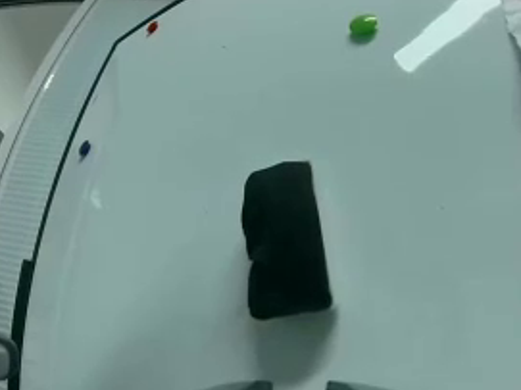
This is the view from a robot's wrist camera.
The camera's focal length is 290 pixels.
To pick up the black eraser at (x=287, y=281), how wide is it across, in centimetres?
About 5.2 cm

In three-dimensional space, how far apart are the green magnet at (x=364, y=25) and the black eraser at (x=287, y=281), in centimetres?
About 26.7 cm

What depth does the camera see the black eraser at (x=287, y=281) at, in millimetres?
About 177 mm

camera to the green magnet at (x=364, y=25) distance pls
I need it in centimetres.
About 25.5 cm

